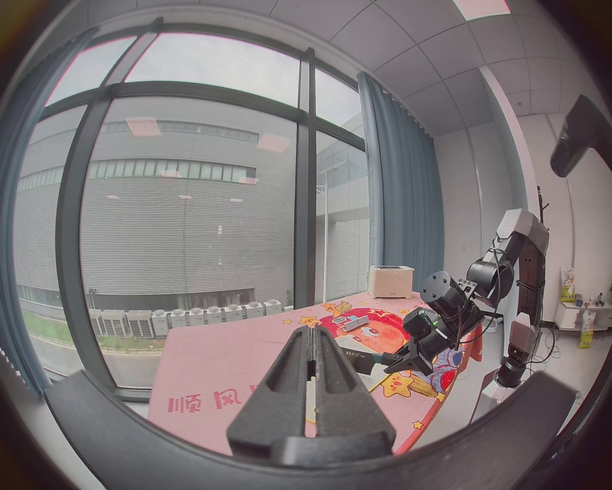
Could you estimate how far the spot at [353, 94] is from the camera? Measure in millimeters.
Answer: around 1423 millimetres
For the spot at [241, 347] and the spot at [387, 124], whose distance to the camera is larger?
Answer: the spot at [387, 124]
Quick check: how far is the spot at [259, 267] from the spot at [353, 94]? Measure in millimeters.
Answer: around 2033 millimetres
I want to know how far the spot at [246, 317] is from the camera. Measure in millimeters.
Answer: around 977 millimetres
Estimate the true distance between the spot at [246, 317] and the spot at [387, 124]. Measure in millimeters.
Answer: around 1955 millimetres
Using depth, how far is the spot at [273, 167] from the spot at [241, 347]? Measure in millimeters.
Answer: around 1040 millimetres
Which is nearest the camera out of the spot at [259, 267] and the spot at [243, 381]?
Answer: the spot at [243, 381]
